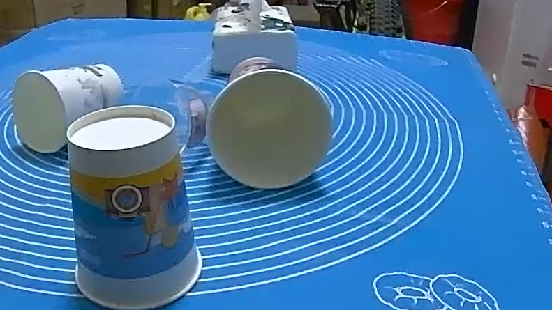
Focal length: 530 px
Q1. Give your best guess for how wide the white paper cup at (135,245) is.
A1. 0.056 metres.

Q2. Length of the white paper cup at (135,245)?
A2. 0.102 metres.

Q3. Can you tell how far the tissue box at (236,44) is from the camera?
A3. 0.535 metres.

